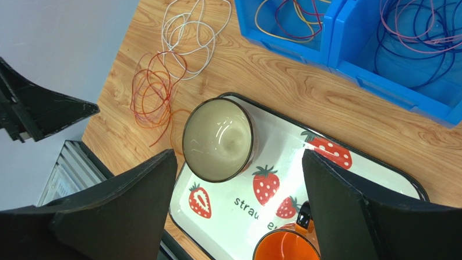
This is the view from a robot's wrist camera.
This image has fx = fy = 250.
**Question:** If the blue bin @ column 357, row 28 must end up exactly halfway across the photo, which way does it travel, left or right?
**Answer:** left

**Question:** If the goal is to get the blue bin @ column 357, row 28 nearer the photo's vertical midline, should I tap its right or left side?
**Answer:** right

